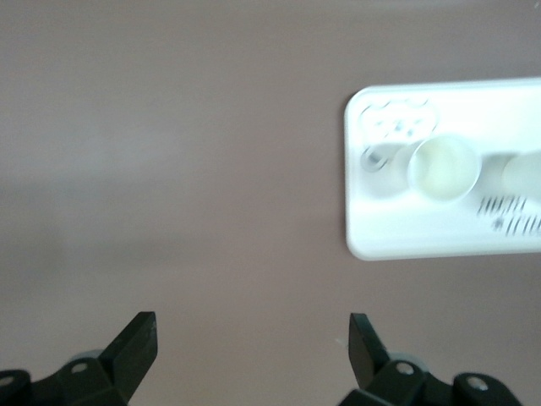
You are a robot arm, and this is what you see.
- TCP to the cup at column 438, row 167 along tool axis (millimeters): 275
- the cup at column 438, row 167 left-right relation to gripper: right
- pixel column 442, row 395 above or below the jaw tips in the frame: below
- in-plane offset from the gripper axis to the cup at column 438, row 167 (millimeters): right: 227 and up: 91
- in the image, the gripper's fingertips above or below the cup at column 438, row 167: below
